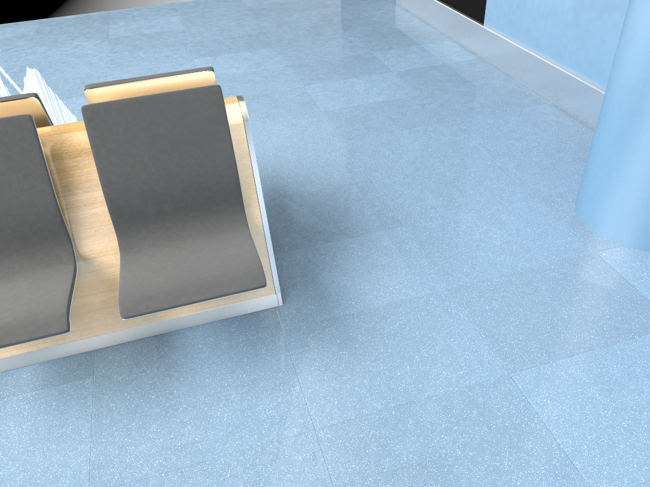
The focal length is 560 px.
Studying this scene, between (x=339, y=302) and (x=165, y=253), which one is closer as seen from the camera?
(x=165, y=253)

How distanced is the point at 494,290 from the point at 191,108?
1441 mm

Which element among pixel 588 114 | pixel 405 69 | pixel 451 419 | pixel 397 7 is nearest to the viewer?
pixel 451 419

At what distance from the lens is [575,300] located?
7.68 ft

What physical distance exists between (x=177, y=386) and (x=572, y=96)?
3.05 meters

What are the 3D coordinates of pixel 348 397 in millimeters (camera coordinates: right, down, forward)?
(83, 549, 2009)

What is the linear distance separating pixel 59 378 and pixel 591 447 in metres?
1.90

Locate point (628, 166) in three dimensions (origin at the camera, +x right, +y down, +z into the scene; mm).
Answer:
(1302, -331, 2418)

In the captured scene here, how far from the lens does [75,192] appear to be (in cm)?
208

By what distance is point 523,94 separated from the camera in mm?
4010

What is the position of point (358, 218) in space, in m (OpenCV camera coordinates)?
(0.17, -0.13, 2.89)

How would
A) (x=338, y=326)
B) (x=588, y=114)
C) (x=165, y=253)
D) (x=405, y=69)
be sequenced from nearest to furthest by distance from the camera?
(x=165, y=253)
(x=338, y=326)
(x=588, y=114)
(x=405, y=69)

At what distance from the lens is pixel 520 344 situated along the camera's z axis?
2.16 meters

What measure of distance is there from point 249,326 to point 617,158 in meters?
1.74

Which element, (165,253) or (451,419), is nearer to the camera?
(451,419)

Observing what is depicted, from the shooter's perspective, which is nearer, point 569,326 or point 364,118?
point 569,326

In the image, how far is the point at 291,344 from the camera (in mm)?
2222

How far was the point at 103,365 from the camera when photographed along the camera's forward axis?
2184mm

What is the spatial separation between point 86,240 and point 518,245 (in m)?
1.89

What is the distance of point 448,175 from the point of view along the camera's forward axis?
10.4 feet

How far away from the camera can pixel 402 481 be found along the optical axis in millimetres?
1747

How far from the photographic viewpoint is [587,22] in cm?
343

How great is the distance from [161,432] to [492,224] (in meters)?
1.79
